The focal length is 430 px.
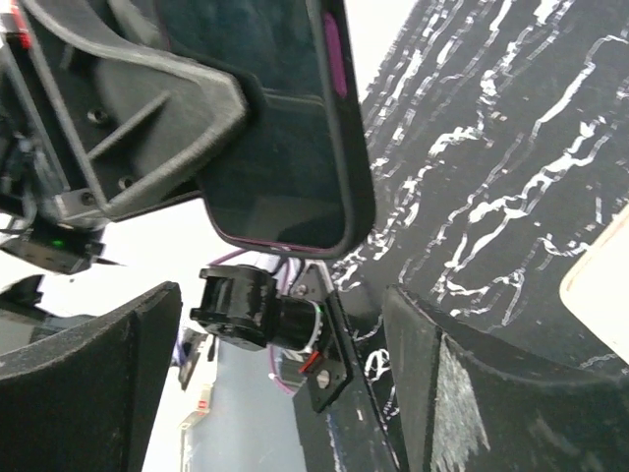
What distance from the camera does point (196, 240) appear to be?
0.748m

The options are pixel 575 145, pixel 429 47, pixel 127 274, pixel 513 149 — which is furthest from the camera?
pixel 429 47

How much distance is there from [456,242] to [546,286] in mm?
95

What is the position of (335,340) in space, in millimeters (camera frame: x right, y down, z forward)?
(23, 116, 472)

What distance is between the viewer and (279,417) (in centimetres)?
53.9

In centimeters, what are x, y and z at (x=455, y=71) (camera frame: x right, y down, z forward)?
(14.7, -17.2, 45.0)

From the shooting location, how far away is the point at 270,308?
0.463 m

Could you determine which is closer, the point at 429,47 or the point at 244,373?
the point at 429,47

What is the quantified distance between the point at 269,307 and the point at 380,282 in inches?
4.83

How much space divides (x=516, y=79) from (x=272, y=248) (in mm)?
324

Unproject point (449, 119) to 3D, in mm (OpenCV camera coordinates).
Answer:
(135, -117, 432)

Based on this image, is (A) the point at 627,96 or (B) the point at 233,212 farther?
(A) the point at 627,96

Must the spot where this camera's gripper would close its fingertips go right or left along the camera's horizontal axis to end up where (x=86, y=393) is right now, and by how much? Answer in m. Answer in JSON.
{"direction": "left", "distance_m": 0.032}

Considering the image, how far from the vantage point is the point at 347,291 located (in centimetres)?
49.6

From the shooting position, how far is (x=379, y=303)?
43.2 cm

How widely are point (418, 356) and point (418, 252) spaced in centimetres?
31.3

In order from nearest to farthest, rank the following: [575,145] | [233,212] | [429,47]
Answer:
[233,212], [575,145], [429,47]

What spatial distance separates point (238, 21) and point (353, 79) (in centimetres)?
3.7

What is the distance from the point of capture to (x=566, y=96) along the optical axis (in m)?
0.316

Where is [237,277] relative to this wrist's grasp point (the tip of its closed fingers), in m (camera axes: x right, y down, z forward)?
(-0.071, 0.026, 0.304)

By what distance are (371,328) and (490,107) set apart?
0.236 meters

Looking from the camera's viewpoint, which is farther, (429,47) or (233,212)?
(429,47)

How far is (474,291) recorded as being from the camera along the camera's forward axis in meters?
0.331

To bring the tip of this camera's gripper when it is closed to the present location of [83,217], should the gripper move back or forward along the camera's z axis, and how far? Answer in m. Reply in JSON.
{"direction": "forward", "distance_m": 0.019}

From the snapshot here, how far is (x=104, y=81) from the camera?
0.164 metres

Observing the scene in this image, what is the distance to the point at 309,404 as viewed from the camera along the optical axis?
485mm

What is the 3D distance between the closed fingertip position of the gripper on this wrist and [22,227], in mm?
224
